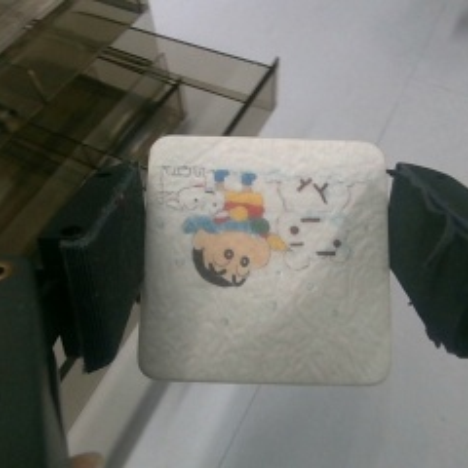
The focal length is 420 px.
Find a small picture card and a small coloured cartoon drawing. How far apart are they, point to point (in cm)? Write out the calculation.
Small picture card: at (264, 305), depth ~ 8.6 cm
Small coloured cartoon drawing: at (236, 242), depth ~ 8.8 cm
Offset in the image plane ~ 1.4 cm
Depth offset = 8.8 - 8.6 = 0.2 cm
Total distance = sqrt(offset in the image plane**2 + depth offset**2) = sqrt(1.4**2 + 0.2**2) = 1.4 cm
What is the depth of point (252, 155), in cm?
9.0
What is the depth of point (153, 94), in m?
0.234
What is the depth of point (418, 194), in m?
0.084
